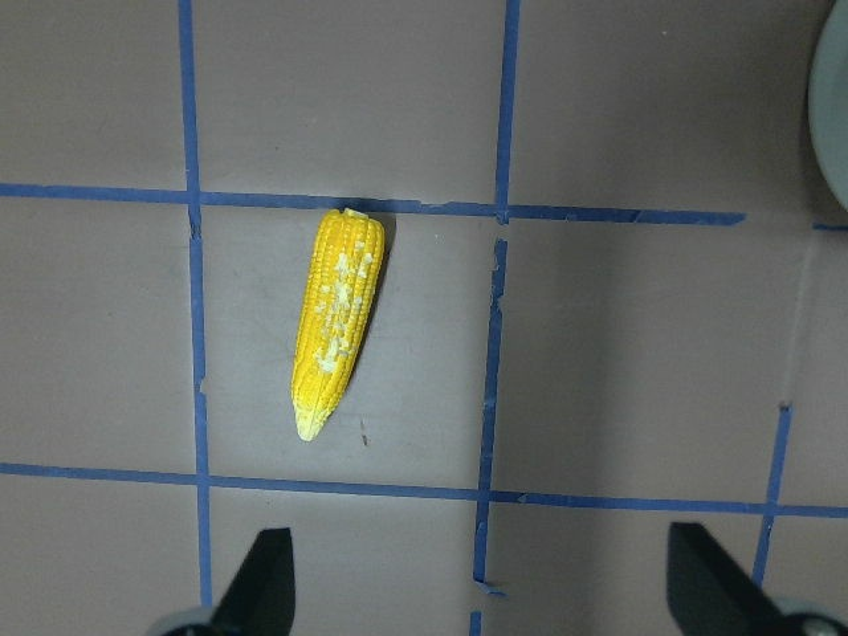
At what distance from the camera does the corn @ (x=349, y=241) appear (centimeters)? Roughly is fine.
Roughly 44 centimeters from the viewpoint.
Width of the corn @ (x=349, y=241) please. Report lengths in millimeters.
Looks like 47 millimeters.
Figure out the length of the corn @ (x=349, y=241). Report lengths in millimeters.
183 millimeters end to end.
